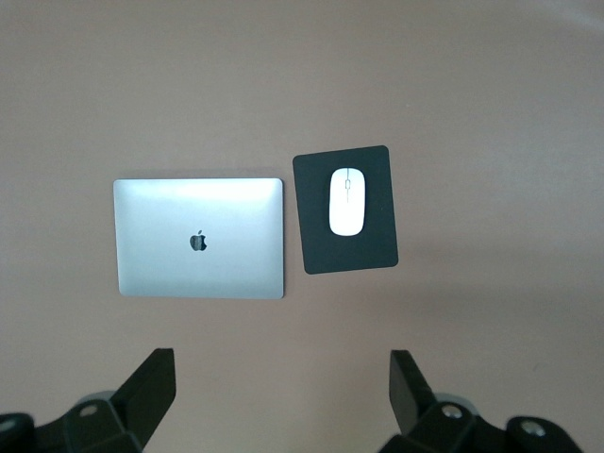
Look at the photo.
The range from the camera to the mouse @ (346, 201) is 612 mm.
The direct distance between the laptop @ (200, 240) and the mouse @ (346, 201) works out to 265 mm.
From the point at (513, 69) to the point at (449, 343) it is 473 mm.
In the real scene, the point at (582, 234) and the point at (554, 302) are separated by 124 mm, point to point.
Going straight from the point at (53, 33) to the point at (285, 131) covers 444 mm.
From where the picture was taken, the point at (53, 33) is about 636 mm away.
